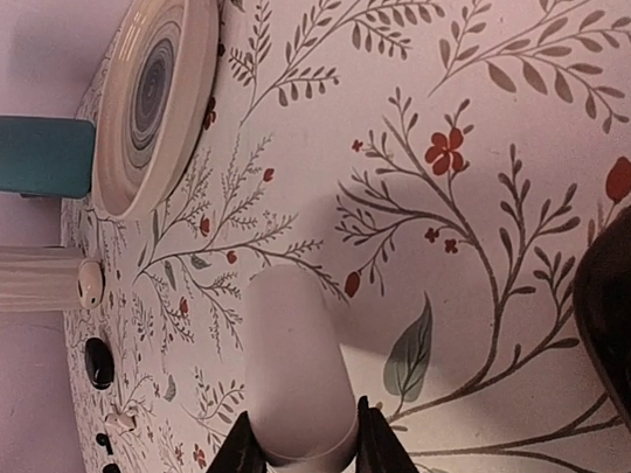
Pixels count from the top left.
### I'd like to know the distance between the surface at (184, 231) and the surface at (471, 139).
17.0 cm

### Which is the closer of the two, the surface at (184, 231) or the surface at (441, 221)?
the surface at (441, 221)

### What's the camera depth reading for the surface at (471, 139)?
9.7 cm

